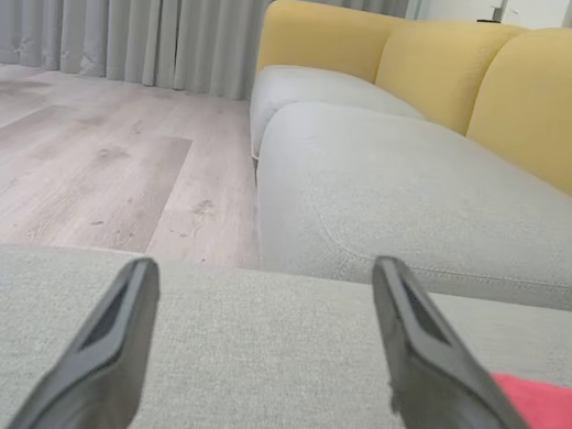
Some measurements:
**Question:** Identify the one closer to the camera: point 76,66 or point 142,138.
**Answer:** Point 142,138 is in front.

**Question:** Measure the straight-line distance from point 361,411 to point 416,132. Use feet.
**Answer:** About 3.7 ft, straight-line.

**Question:** What's the distance to point 549,292 from the camera position? Use feet.
**Answer:** Point 549,292 sits about 2.1 ft away.

**Question:** More than 4 ft between the camera and point 23,122?
**Answer:** Yes

**Question:** What's the z-distance of point 361,411 from the camera? Use feet.
**Answer:** 0.9 ft, roughly.

**Question:** From the camera, how far is point 553,97? Use feet.
**Answer:** It's roughly 4.1 ft from the lens.

